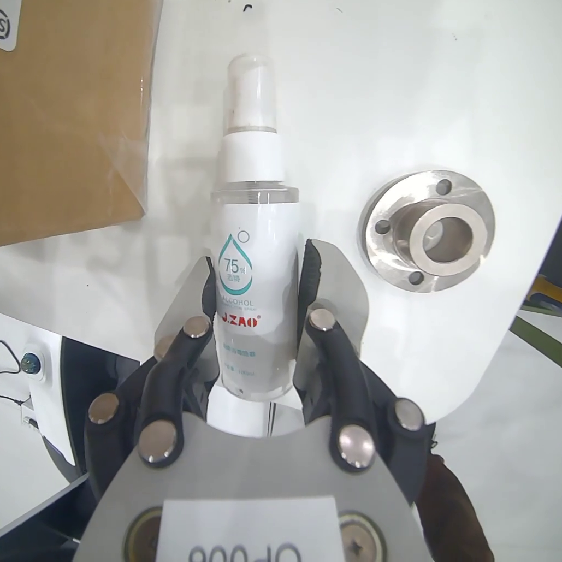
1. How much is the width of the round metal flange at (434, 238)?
roughly 6.1 cm
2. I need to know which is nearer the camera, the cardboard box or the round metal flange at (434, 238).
the cardboard box
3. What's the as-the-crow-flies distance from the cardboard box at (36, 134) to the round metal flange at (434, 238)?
roughly 15.6 cm
